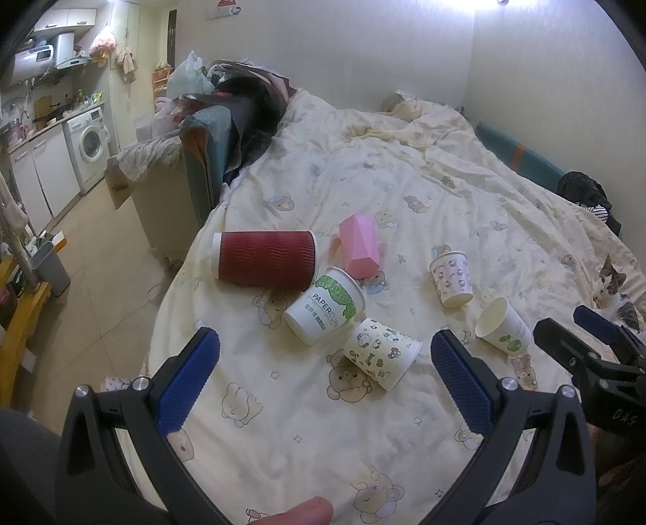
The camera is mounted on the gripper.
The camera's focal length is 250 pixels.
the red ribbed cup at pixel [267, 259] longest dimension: 5 inches
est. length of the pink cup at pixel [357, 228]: 4 inches
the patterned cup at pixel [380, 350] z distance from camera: 9 inches
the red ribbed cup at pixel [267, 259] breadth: 3 inches
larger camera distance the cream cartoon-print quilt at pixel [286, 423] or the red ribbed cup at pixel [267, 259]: the red ribbed cup
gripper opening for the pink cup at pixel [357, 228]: 2 inches
